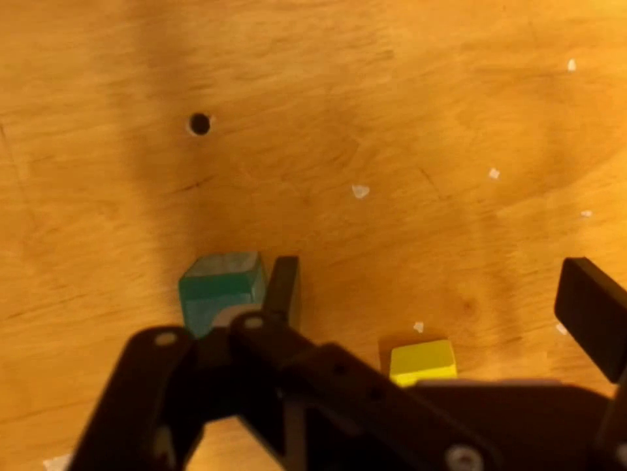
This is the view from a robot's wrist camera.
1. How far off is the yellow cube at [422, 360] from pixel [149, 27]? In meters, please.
~0.185 meters
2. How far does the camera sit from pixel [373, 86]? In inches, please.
~8.2 inches
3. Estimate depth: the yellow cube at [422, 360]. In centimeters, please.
~21.7 centimeters
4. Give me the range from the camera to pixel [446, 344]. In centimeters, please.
~22.3 centimeters
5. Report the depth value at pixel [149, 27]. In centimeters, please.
~20.3 centimeters
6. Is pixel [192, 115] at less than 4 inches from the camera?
no
